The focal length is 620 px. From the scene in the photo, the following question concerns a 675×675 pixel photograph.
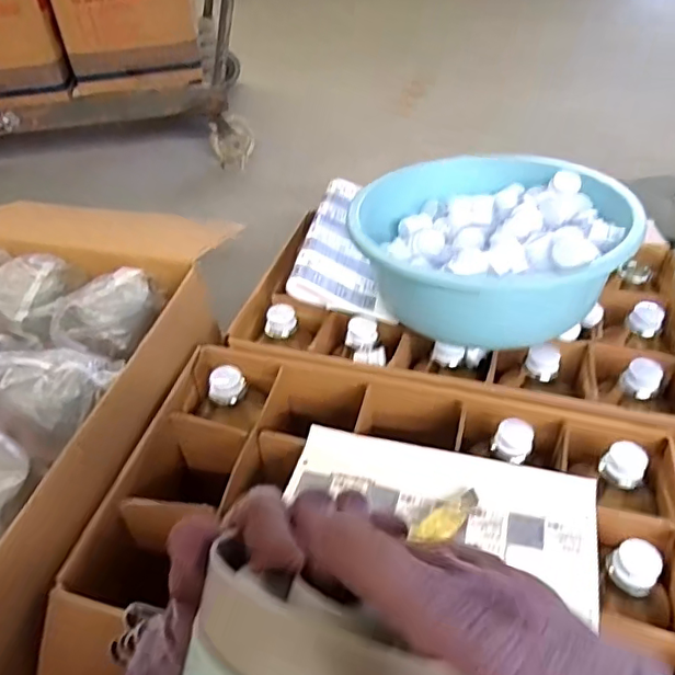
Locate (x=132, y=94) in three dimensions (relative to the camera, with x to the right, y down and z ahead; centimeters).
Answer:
(-59.4, -70.2, 179.0)

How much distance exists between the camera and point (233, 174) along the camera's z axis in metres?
1.917

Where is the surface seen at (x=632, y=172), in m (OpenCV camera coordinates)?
(0.794, -0.443, 1.664)

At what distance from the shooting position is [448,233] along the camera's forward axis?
852 millimetres

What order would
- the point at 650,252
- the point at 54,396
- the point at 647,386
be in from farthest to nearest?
the point at 650,252, the point at 647,386, the point at 54,396

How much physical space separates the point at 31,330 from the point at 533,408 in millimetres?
637

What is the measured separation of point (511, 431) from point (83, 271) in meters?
0.617

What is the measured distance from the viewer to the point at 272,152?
1997 millimetres

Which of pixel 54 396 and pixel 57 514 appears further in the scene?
pixel 54 396

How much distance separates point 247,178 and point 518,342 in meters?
1.377

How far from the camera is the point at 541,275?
0.689 m

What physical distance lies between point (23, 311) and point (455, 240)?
1.871 ft

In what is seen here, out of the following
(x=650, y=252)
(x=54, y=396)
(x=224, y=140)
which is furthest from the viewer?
(x=224, y=140)

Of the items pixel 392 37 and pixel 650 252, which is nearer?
pixel 650 252

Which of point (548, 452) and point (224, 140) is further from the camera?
point (224, 140)

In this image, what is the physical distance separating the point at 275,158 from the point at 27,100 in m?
0.723

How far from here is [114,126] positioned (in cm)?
186.2

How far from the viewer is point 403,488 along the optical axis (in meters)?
0.649

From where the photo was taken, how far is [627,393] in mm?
769

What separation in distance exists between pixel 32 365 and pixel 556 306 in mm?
595

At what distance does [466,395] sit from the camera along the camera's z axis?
0.748 metres

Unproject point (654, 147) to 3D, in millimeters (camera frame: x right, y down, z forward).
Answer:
(830, -497, 1619)

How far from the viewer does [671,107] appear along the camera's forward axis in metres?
1.597
